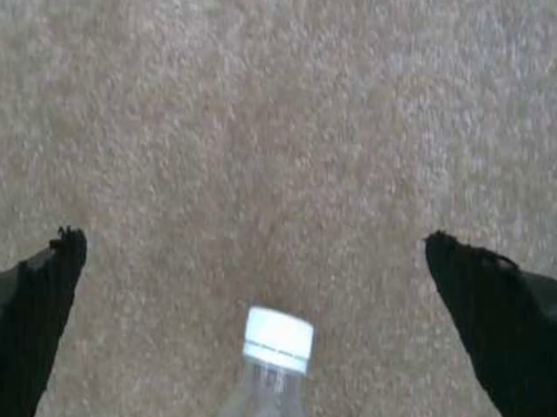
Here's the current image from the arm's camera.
(1) how far the surface at x=212, y=153 from the surface at x=439, y=120
Solution: 5.0 inches
(2) how far the surface at x=258, y=301 from the surface at x=274, y=112
Solution: 3.0 inches
(3) how far the surface at x=27, y=291 from the surface at x=337, y=367
Solution: 6.7 inches
(4) Give me the range from the camera to the surface at x=27, y=291.
Solution: 3.3 inches
(5) Which lies at a shorter distance from the camera: the surface at x=258, y=301 or the surface at x=516, y=151?
Solution: the surface at x=258, y=301
